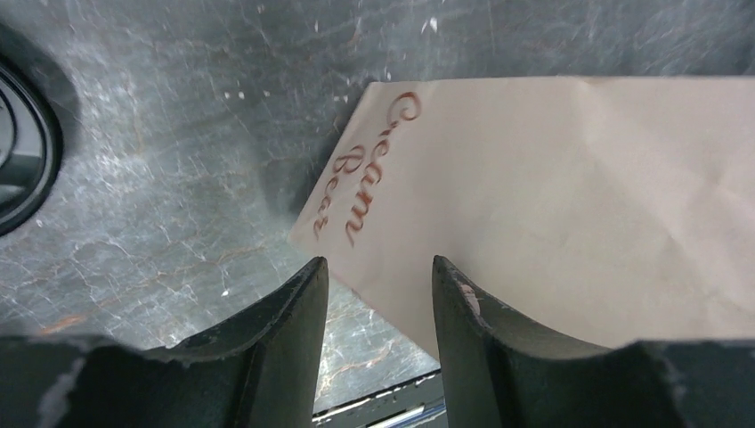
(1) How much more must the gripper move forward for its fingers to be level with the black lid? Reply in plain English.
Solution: The axial distance from the jaws to the black lid is 2.1 in.
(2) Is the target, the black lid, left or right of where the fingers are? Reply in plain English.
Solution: The lateral correction needed for the black lid is to the left.
